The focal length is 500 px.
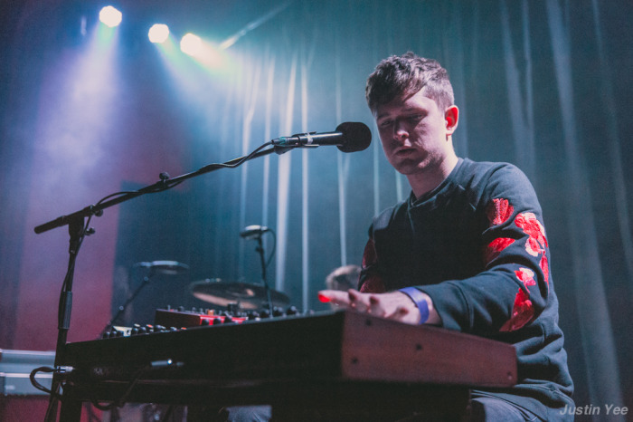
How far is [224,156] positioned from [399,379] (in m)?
5.98

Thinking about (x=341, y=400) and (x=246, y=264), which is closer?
(x=341, y=400)

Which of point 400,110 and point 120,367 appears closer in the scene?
point 120,367

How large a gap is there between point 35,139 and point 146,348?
183 inches

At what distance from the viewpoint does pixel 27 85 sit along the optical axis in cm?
510

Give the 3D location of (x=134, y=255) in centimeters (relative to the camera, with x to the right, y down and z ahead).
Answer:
(-207, 51, 564)

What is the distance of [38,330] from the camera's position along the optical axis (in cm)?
480

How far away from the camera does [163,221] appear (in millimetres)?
6008

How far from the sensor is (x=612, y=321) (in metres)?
3.06

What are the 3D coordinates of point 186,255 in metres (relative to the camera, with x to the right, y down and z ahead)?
(-1.61, 0.56, 6.17)

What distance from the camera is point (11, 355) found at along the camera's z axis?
10.6 ft

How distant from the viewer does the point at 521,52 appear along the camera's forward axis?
3811 mm

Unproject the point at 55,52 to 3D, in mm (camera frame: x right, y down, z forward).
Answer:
(-2828, -1720, 5383)

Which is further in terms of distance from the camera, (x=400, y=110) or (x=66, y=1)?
(x=66, y=1)

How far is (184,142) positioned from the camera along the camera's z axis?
6.54 m

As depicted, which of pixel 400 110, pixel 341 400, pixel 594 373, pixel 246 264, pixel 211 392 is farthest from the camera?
pixel 246 264

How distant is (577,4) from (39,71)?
507cm

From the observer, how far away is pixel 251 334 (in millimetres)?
975

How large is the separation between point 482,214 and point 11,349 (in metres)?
4.68

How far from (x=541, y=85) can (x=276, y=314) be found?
324 centimetres

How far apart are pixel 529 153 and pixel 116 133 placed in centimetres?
446

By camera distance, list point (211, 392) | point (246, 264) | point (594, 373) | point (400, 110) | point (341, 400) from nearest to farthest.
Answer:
point (341, 400)
point (211, 392)
point (400, 110)
point (594, 373)
point (246, 264)

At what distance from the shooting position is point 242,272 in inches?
232
